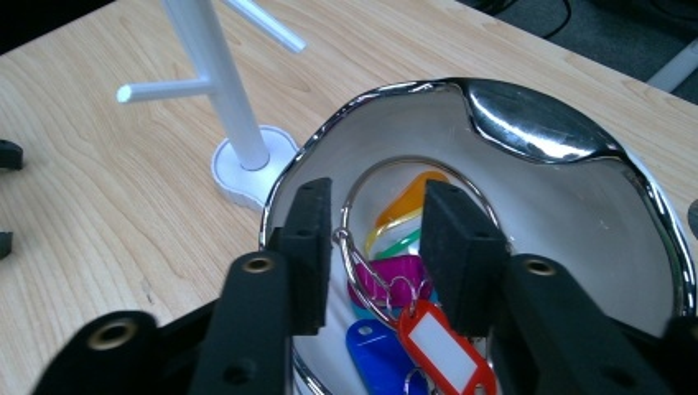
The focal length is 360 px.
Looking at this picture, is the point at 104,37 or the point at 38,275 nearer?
the point at 38,275

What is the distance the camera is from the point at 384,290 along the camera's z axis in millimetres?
146

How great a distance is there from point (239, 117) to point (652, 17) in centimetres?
165.7

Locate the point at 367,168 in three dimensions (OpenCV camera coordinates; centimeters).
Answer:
(0.9, -1.3, 16.8)

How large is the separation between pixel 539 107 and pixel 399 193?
8.9cm

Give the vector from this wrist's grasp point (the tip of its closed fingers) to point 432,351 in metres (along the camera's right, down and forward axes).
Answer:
(0.022, 0.051, 0.020)

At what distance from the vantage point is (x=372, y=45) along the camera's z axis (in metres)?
0.314

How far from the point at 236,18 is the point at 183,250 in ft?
0.815

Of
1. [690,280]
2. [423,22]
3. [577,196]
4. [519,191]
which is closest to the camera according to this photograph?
[690,280]

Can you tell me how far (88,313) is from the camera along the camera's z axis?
0.207 m

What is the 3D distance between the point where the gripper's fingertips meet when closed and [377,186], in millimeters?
67

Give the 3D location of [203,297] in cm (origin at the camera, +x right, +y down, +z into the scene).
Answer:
(-8.3, 5.8, 20.5)

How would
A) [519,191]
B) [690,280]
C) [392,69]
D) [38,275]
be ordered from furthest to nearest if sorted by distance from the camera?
[392,69] > [38,275] > [519,191] > [690,280]

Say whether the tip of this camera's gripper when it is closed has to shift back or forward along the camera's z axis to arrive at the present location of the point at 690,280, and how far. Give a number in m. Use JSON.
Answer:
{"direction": "back", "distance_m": 0.021}

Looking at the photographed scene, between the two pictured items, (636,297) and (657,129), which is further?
(657,129)

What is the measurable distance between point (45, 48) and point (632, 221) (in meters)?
0.488

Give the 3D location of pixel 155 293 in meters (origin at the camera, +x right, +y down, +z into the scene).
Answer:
(-0.113, 0.057, 0.210)

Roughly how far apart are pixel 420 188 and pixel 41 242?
24.9 centimetres

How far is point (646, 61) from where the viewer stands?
115.1 cm

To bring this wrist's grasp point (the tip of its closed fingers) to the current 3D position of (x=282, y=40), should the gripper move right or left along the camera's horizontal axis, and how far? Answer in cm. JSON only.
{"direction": "left", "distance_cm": 3.6}

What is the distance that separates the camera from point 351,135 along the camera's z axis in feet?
0.488

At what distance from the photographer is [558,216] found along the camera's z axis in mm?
149

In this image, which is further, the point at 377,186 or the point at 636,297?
the point at 377,186

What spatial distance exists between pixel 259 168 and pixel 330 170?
0.316ft

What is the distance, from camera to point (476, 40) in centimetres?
30.4

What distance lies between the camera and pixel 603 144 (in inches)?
3.84

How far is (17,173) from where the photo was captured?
272 mm
